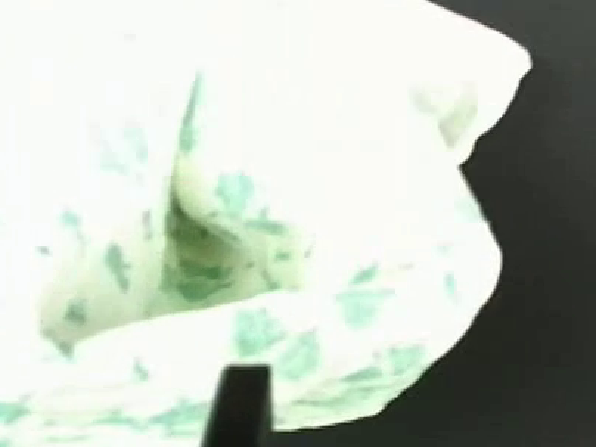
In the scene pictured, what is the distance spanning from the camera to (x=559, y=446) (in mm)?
403

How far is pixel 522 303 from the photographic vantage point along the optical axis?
0.383 meters

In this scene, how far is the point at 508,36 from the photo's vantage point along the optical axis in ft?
1.142

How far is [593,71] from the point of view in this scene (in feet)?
1.141

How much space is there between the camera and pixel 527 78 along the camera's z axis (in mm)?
353

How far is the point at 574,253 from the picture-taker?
1.221ft

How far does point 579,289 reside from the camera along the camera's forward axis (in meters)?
0.377

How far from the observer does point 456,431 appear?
408 millimetres
